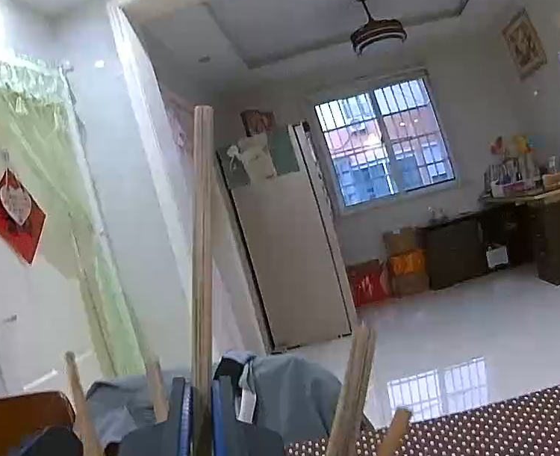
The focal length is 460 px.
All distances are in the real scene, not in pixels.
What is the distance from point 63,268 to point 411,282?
128.00 inches

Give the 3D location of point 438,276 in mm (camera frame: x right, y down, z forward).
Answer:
(1480, 413, 4102)

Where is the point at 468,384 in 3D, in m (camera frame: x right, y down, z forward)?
(0.948, 0.728, 2.042)

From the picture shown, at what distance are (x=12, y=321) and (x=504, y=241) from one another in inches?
157.96

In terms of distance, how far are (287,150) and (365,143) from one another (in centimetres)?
128.6

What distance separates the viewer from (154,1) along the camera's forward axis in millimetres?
2227

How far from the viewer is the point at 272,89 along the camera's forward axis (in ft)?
15.013

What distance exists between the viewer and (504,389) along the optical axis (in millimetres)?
1855

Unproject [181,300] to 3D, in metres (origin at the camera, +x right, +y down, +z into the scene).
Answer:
(-0.469, 0.342, 2.152)

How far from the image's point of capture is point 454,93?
433.2cm

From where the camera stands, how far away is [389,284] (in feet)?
14.249

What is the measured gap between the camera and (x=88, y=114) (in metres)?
2.175

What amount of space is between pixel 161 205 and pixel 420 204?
9.884ft

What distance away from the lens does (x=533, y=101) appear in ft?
12.298

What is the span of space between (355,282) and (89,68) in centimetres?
306.3

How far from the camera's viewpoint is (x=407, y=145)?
446.3cm

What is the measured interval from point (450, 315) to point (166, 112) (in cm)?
238.3

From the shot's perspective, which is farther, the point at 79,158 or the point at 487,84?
the point at 487,84

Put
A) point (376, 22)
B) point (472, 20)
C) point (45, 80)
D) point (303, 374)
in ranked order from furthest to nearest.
point (472, 20) → point (376, 22) → point (45, 80) → point (303, 374)

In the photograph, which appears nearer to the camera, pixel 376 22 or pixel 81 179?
pixel 81 179

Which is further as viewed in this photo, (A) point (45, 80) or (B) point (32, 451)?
(A) point (45, 80)

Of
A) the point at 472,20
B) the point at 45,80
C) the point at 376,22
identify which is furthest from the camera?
the point at 472,20

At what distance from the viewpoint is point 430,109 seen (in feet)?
14.465
